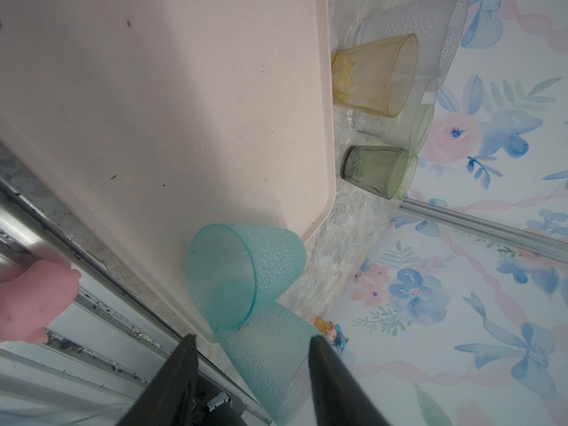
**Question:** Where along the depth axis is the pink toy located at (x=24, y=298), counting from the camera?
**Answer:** Around 108 mm.

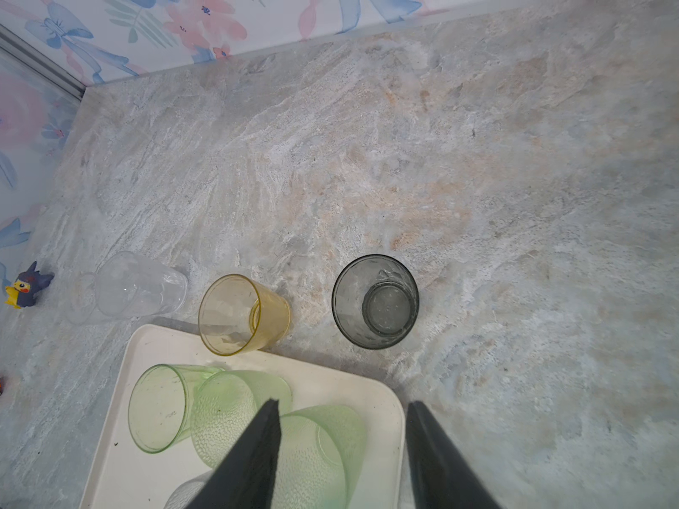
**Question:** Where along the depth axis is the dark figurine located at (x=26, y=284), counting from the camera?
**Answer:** Around 495 mm.

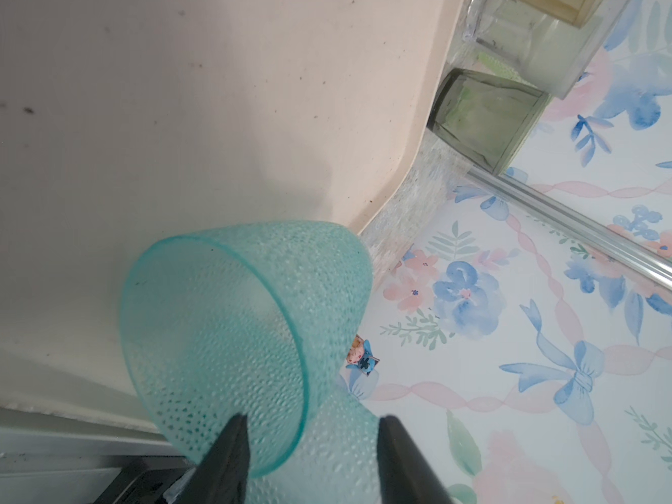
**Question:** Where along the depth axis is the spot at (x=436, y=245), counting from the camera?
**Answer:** Around 761 mm.

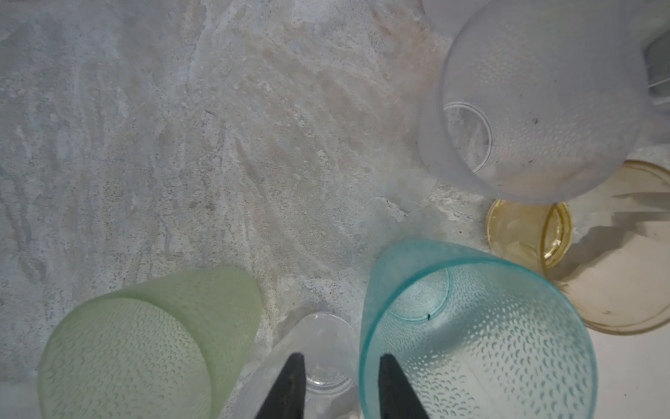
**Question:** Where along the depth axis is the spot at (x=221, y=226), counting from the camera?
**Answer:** Around 221 mm.

